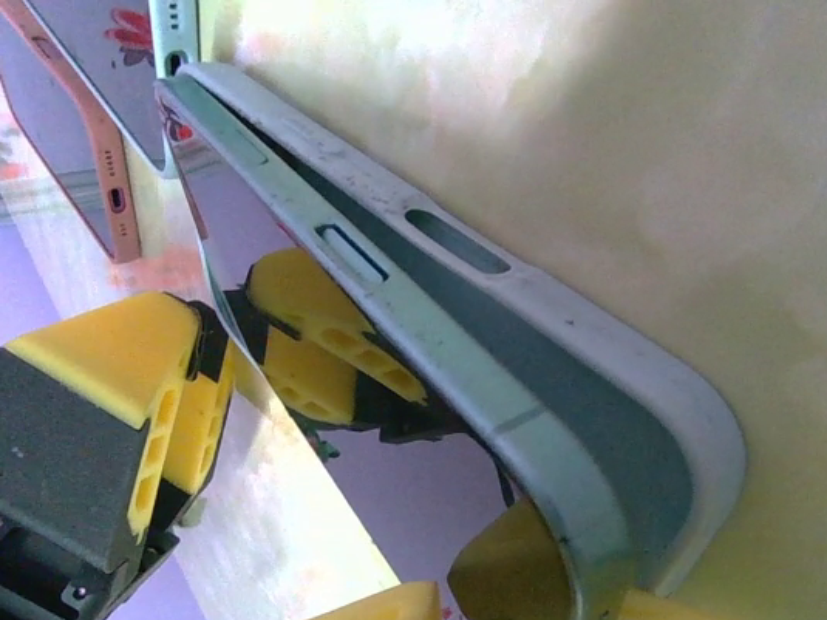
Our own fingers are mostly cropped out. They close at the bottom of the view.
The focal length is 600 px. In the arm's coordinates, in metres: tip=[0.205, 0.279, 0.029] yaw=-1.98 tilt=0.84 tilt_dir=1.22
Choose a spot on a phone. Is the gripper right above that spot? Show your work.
Phone: at (59, 116)
Spot straight below the gripper: (588, 548)
Offset right in the picture ≈ -0.264 m
Offset up in the picture ≈ 0.062 m
Picture right, in the arm's axes = (cos(yaw), sin(yaw)) = (cos(-1.98), sin(-1.98)) = (-0.398, -0.917)
Picture up, in the arm's axes = (-sin(yaw), cos(yaw)) = (0.917, -0.398)
Move = offset right × picture right + offset up × picture up = -0.264 × (-0.398, -0.917) + 0.062 × (0.917, -0.398) = (0.162, 0.217) m
Goal = tip + move = (0.205, 0.279) + (0.162, 0.217) = (0.367, 0.496) m
Distance to move = √(0.162² + 0.217²) = 0.271 m
Lined up (within 0.02 m)? 0.271 ≥ 0.02, so no
